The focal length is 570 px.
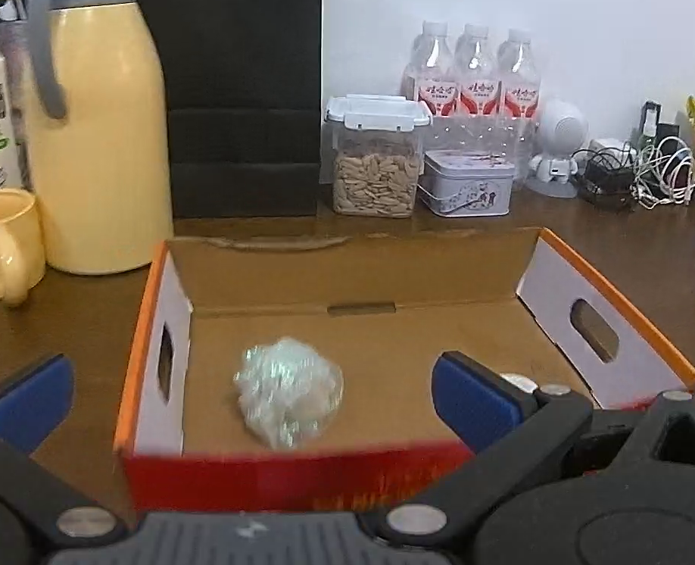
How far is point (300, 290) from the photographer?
0.458 meters

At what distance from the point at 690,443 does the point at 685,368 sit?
266 mm

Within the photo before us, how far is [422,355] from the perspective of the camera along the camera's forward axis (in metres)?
0.425

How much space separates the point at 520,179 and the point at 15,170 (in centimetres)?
66.6

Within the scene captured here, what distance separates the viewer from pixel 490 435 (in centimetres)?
11.6

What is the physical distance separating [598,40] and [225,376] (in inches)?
28.40

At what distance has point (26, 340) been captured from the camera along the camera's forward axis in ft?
1.293

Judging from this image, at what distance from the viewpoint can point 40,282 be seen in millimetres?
469

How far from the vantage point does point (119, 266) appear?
19.58 inches

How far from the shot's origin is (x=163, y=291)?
364 millimetres

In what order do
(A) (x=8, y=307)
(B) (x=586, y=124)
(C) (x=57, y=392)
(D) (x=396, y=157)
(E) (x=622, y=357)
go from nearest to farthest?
(C) (x=57, y=392)
(E) (x=622, y=357)
(A) (x=8, y=307)
(D) (x=396, y=157)
(B) (x=586, y=124)

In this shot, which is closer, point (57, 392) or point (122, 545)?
point (122, 545)

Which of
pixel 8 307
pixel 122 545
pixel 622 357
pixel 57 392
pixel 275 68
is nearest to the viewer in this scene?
pixel 122 545

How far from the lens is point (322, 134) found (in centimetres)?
65.0

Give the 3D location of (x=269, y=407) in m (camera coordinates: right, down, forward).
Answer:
(-0.043, 0.072, 0.317)

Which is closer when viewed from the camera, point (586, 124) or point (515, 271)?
point (515, 271)

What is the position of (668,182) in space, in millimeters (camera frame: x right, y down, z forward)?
(503, -136, 766)

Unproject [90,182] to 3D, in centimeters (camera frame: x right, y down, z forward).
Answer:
(-22.3, -8.5, 45.1)

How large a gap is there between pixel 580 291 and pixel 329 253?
0.664ft

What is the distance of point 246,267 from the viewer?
0.437 metres

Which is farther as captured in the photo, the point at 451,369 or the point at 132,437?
the point at 132,437

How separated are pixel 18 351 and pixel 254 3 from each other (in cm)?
41.4

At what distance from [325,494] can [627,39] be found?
31.88 inches
